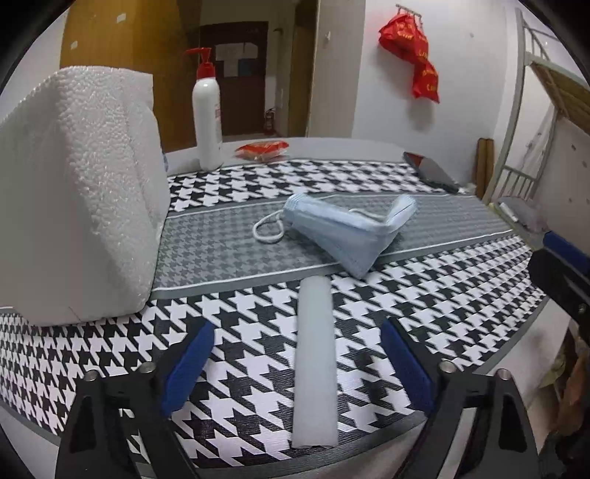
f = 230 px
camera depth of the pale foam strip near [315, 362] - 11 centimeters
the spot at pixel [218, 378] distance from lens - 11 centimeters
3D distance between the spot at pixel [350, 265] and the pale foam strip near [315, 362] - 8 centimeters
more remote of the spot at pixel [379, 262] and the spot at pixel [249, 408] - the spot at pixel [379, 262]
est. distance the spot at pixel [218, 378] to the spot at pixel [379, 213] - 23 centimeters
